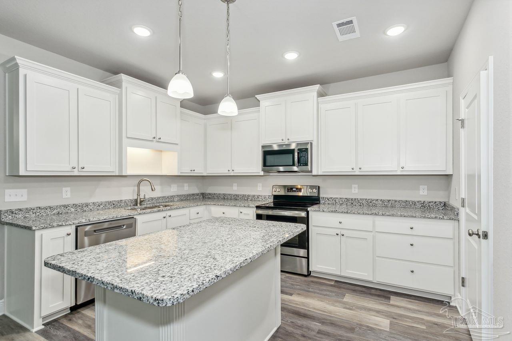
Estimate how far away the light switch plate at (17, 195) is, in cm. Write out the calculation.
Edges: (4, 195), (27, 195)
Actual size ≈ 22.1 cm
Size in the image = 27 - 4 = 23 px
Focal length ≈ 260 px
Distance from the camera = focal length · actual size / size in the image = 260 · 22.1 / 23 = 249.8 cm
